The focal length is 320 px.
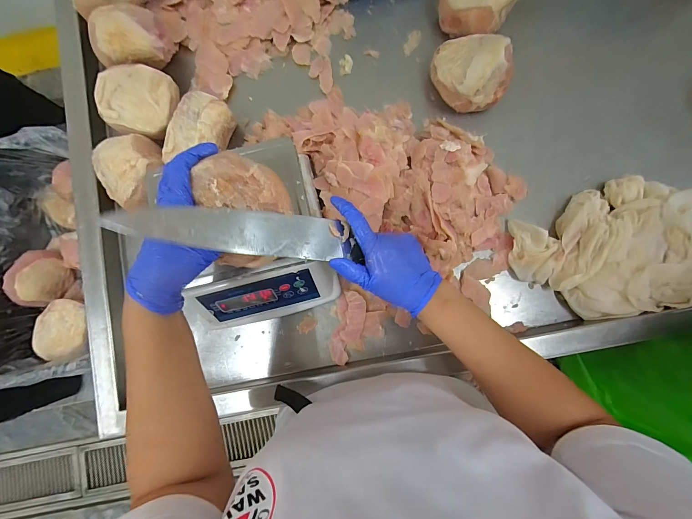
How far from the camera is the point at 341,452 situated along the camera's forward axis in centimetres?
24.8

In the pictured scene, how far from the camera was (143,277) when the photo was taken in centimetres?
27.9

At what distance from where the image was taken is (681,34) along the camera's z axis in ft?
1.879

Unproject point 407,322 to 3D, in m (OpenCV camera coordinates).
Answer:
(0.101, 0.103, 0.521)

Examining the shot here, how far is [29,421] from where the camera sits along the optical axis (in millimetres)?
1390

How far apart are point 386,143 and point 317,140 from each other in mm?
121

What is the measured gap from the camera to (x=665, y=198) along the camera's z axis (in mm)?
499

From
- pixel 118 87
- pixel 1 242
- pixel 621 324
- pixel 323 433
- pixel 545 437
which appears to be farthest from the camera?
pixel 1 242

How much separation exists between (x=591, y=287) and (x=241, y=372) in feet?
1.895

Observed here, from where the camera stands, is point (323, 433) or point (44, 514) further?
point (44, 514)

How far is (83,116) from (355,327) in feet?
1.953

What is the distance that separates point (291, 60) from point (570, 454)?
0.711 metres

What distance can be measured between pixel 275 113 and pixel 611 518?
64.4 centimetres

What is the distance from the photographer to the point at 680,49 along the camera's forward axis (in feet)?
1.812

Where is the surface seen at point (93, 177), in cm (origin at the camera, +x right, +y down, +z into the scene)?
(-43.0, -13.9, 53.6)

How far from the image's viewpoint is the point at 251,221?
0.316m

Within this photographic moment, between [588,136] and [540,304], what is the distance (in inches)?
12.03

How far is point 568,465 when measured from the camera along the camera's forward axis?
281 millimetres

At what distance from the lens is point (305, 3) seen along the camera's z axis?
23.09 inches

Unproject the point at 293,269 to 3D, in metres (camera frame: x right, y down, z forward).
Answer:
(-0.072, 0.014, 0.435)

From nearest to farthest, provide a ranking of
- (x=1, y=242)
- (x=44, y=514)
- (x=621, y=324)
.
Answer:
(x=621, y=324) → (x=1, y=242) → (x=44, y=514)

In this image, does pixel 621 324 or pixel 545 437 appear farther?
pixel 621 324

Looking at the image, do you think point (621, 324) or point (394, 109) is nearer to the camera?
point (621, 324)
